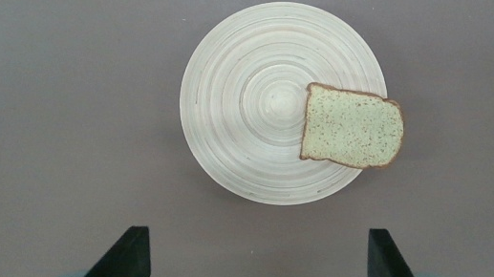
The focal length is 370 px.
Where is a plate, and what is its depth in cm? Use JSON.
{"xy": [252, 120], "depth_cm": 56.5}
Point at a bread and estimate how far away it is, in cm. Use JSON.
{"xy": [353, 128], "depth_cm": 52.7}
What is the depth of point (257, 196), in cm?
55.9
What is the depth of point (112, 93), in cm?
56.5
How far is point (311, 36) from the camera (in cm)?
52.9
